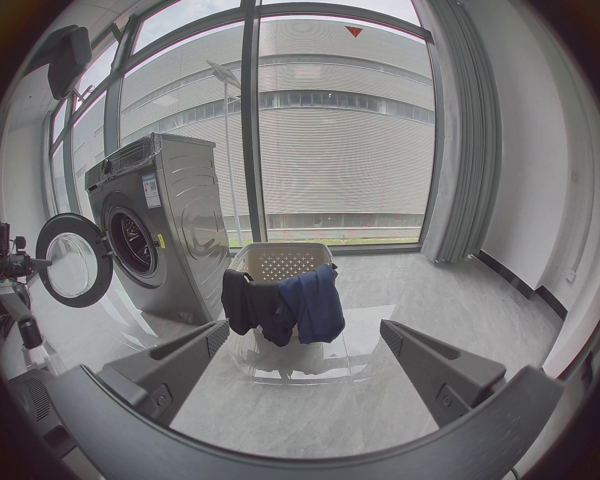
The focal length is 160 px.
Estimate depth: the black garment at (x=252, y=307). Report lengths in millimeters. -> 523 mm
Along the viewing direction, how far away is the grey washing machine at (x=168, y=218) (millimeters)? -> 444 mm
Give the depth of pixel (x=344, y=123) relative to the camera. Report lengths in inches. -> 38.3 in
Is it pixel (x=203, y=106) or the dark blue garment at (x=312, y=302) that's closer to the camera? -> the dark blue garment at (x=312, y=302)
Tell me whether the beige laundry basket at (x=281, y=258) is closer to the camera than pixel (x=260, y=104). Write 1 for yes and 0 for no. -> 1
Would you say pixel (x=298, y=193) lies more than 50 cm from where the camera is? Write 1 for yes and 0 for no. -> 1
